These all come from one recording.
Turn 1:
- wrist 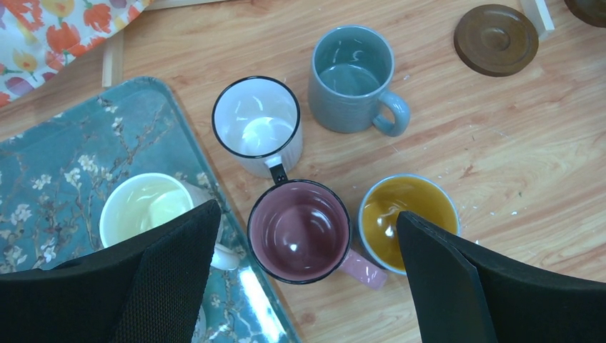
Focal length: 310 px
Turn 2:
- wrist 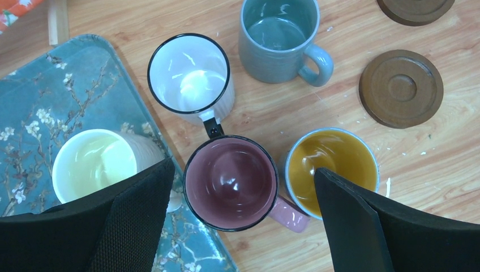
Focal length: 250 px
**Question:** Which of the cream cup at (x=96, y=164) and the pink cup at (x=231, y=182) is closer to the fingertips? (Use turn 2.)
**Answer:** Closest is the pink cup.

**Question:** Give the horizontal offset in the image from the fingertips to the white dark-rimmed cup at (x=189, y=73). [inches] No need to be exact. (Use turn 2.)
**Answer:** My estimate is 3 inches to the left.

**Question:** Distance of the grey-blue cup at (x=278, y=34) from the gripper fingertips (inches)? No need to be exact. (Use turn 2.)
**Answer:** roughly 11 inches

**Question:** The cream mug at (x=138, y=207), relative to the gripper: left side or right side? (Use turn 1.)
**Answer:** Left, judging by the image.

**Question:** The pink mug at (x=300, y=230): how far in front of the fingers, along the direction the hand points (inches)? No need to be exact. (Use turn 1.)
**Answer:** Approx. 4 inches.

